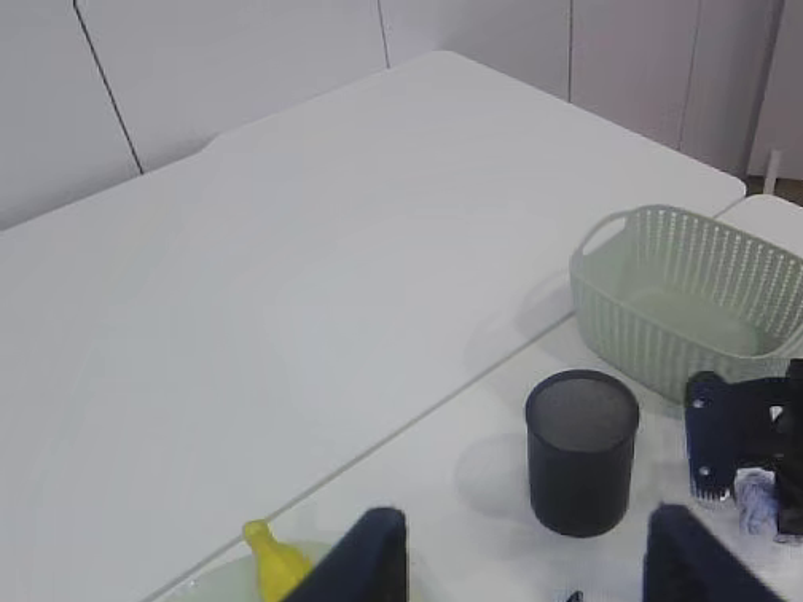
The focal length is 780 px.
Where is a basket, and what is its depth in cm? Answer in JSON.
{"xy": [681, 295], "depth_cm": 78.6}
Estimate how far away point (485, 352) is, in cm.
75.4
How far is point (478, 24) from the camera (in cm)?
125.6
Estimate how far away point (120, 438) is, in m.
0.69
